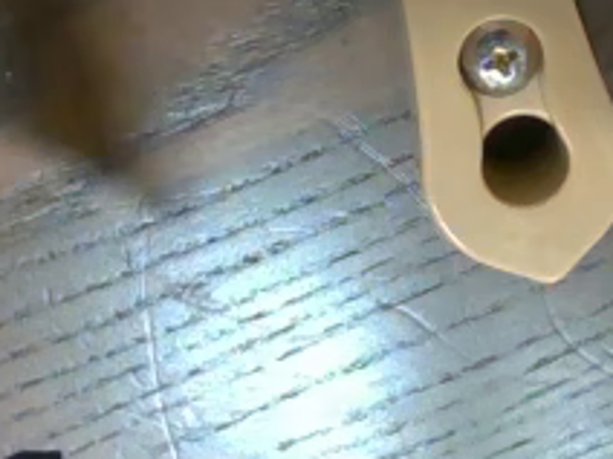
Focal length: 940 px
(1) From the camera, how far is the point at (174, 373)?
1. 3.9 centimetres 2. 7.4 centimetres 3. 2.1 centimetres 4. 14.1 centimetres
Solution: 4
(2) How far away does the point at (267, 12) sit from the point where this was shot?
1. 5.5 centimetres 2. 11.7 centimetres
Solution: 2
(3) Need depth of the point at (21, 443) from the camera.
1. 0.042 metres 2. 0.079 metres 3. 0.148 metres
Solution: 3
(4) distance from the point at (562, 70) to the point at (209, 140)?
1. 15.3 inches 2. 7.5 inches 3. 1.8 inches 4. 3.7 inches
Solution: 3
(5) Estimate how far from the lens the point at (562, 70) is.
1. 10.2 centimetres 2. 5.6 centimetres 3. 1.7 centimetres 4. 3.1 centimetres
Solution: 1
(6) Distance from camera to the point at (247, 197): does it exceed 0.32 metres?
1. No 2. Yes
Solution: 1
